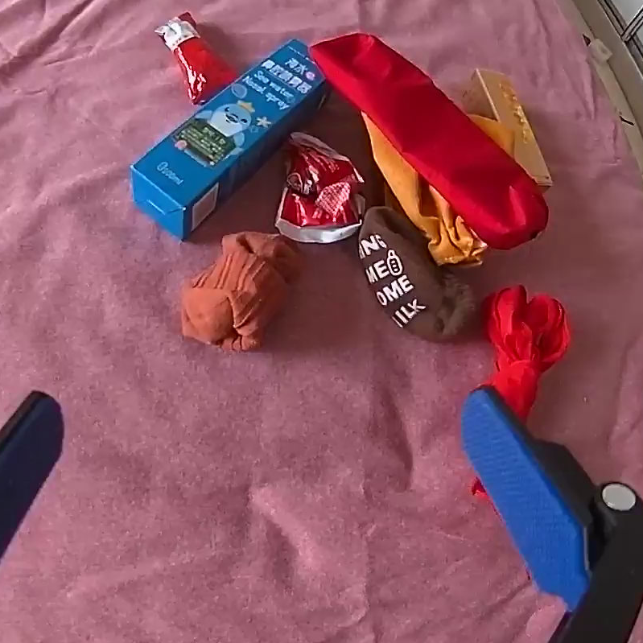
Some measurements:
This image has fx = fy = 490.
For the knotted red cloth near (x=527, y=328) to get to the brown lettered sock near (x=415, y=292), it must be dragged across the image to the left.
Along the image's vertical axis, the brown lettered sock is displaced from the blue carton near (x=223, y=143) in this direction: down.
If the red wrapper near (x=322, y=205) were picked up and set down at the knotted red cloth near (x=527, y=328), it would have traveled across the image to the right.
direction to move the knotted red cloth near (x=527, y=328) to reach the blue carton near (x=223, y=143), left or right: left
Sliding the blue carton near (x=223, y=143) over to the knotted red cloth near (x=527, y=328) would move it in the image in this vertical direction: down.
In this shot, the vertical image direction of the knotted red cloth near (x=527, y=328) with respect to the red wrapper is down.
